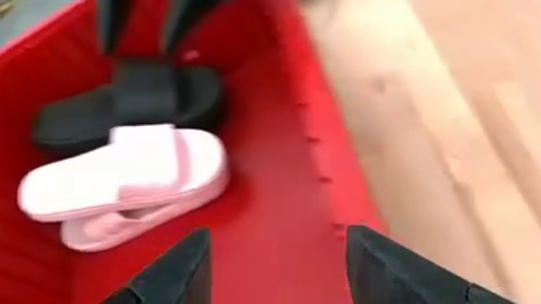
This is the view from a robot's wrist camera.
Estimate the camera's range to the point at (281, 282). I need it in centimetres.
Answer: 45.6 cm.
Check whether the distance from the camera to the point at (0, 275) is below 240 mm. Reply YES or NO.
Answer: NO.
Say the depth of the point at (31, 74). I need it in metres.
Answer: 0.585 m.
